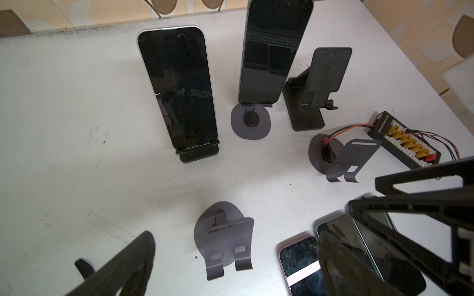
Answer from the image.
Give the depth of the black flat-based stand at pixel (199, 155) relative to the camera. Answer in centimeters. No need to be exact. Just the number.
29
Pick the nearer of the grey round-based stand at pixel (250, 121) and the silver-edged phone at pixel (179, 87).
silver-edged phone
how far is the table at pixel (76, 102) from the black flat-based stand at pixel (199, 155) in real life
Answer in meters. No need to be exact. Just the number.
0.25
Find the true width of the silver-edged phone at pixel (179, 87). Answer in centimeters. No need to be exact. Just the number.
7
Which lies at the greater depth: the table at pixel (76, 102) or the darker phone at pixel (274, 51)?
table
